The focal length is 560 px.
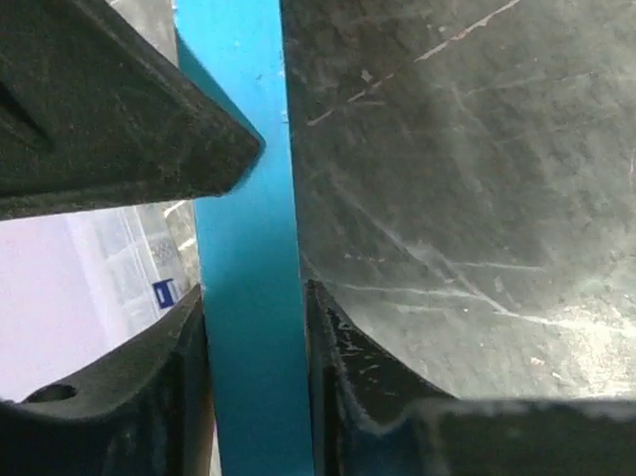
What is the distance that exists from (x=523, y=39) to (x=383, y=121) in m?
0.101

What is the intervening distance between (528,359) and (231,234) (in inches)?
10.80

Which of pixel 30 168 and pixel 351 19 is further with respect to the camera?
pixel 351 19

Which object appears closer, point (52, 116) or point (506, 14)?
point (52, 116)

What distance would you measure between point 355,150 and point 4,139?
0.316 meters

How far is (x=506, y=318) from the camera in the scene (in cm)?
33.8

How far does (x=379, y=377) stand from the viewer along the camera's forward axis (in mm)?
82

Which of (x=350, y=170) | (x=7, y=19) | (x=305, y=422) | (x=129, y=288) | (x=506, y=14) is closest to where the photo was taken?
(x=7, y=19)

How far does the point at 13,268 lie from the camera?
60.5cm

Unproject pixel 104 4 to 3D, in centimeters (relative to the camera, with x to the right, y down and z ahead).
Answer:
(-3.4, -3.7, 8.5)

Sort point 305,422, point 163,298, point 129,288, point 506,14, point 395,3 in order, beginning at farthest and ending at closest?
1. point 129,288
2. point 163,298
3. point 395,3
4. point 506,14
5. point 305,422

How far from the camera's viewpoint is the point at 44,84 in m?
0.083

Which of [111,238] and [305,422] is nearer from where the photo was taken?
[305,422]

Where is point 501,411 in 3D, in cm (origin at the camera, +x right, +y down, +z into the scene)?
(1.1, 1.0, 3.4)

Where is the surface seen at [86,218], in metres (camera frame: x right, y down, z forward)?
(-0.261, -0.022, 0.610)

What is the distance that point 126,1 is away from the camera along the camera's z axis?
536mm

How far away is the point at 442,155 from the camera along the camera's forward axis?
344mm

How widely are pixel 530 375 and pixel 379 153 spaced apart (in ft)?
0.544

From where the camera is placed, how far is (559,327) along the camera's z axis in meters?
0.318

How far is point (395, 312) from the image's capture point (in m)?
0.393

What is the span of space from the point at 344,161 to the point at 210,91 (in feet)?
0.965

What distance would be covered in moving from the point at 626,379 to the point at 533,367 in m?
0.049

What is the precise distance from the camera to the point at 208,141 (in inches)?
3.84
